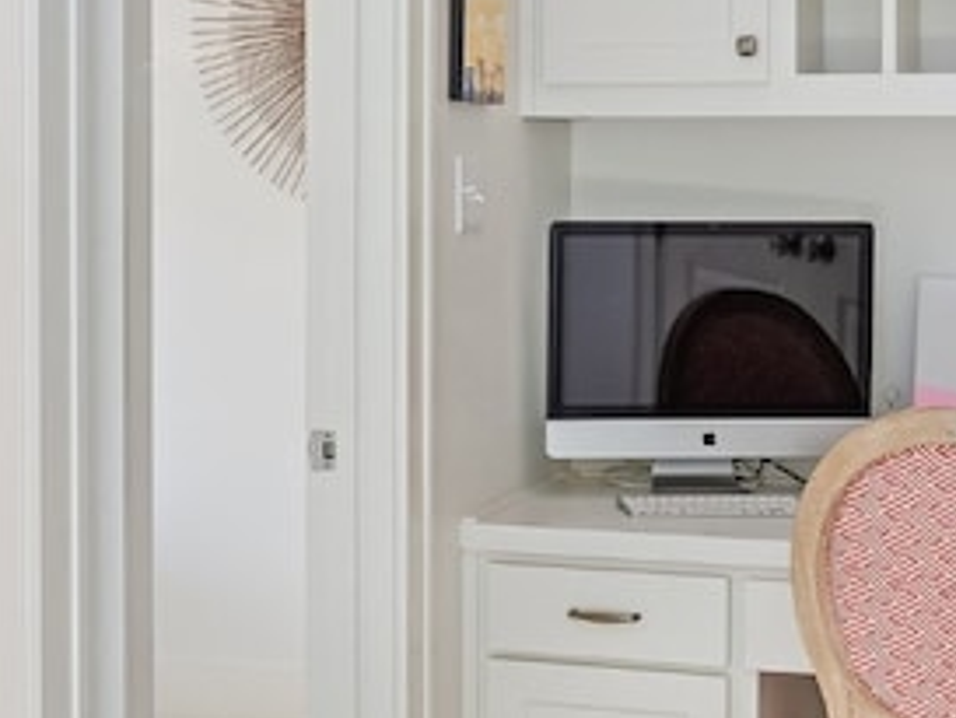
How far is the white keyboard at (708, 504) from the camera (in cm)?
369.7
